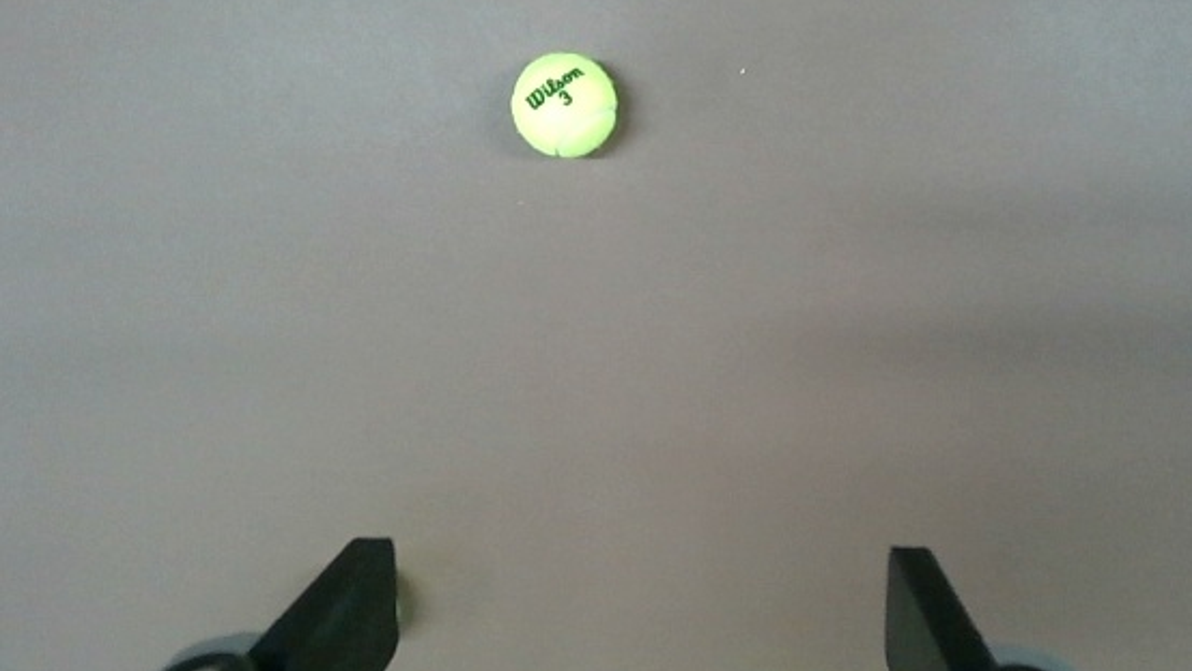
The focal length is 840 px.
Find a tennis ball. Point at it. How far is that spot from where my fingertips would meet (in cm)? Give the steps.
Where the fingertips would meet: pixel (642, 593), depth ≈ 16.4 cm
Tennis ball: pixel (562, 97), depth ≈ 53.1 cm
Ahead = object depth - fingertip depth = 53.1 - 16.4 = 36.7 cm
Right of the fingertips ≈ -7.4 cm
Down from the fingertips ≈ -17.7 cm
Total distance = sqrt(ahead^2 + right^2 + down^2) = sqrt(36.7^2 + (-7.4)^2 + (-17.7)^2) = 41.4 cm
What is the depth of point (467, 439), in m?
0.637
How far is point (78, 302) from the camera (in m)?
0.624
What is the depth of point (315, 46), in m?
0.585
